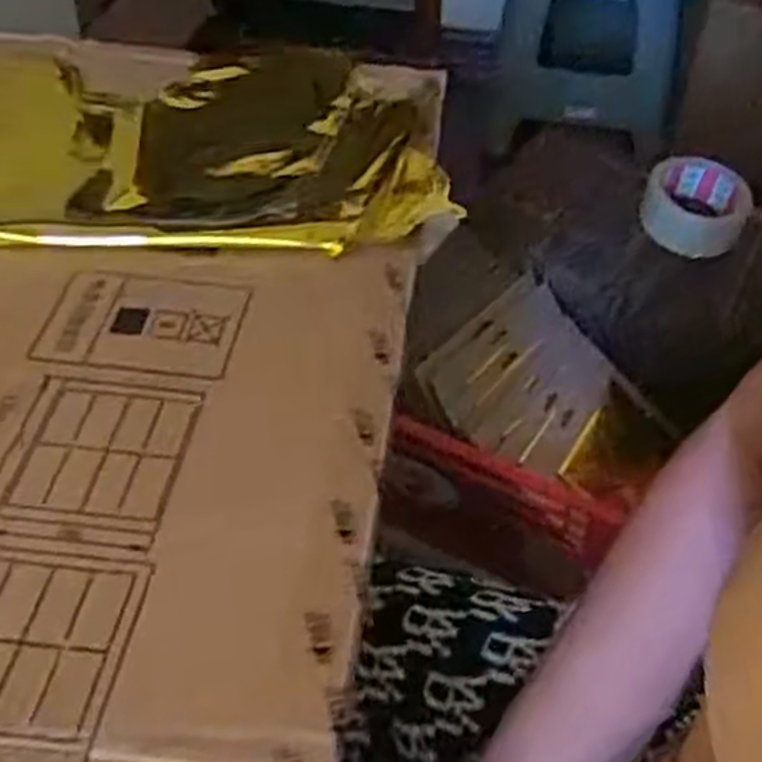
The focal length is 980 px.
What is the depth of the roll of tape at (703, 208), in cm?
95.6
